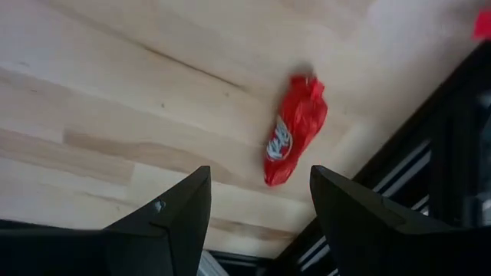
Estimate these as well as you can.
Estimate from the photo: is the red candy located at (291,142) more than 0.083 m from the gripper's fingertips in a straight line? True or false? false
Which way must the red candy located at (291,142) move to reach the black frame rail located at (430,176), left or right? right
